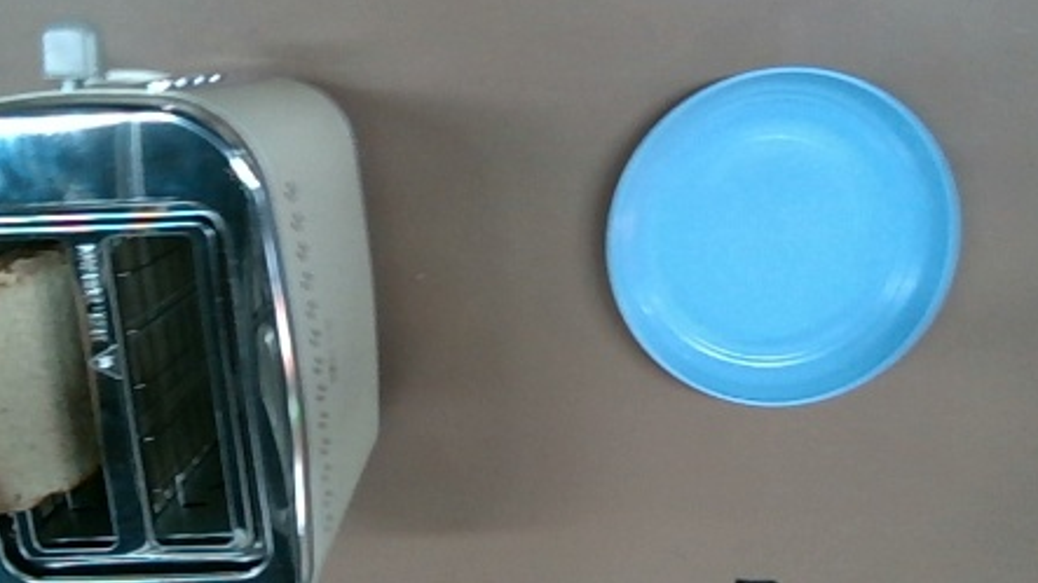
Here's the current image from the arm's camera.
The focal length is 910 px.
If I flick the toaster sideways toward whichever left-or-right border of the image is closest, does it go right or left?

left

If the toaster must leave the photo by the nearest side, which way does it travel, right or left?

left

